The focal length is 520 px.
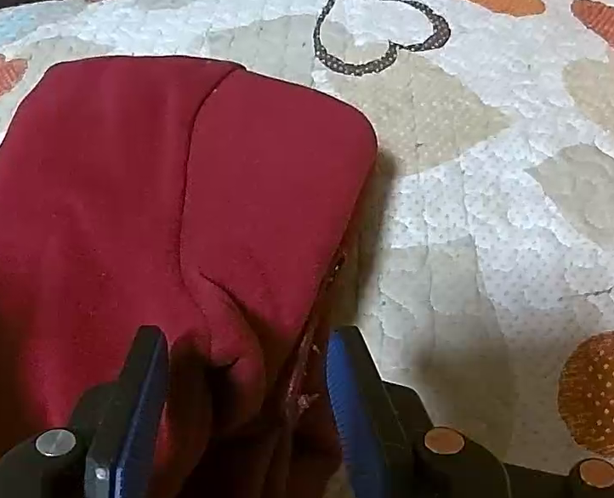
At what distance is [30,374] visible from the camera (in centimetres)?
15.8

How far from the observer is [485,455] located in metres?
0.08

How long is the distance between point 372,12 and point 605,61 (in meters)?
0.18

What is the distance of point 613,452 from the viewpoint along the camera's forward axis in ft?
0.56

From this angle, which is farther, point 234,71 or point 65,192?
point 234,71

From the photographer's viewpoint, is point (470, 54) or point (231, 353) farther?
point (470, 54)

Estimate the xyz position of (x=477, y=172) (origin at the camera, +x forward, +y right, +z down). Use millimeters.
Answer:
(269, 92, -39)

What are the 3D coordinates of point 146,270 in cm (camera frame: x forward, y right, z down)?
(17.7, -5.5, 0.8)

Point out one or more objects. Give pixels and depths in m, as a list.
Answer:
- dark red garment [150,253]: 0.181 m

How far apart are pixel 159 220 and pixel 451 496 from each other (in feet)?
0.50

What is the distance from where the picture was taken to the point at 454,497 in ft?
0.22

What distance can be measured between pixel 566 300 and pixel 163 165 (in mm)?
186

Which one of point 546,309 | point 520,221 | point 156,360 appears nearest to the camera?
point 156,360

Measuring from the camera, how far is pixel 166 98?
22.9 cm

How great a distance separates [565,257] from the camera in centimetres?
23.0

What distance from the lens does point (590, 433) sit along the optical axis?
178 mm

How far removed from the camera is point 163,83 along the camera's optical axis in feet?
0.78

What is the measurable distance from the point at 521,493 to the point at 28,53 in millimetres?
512
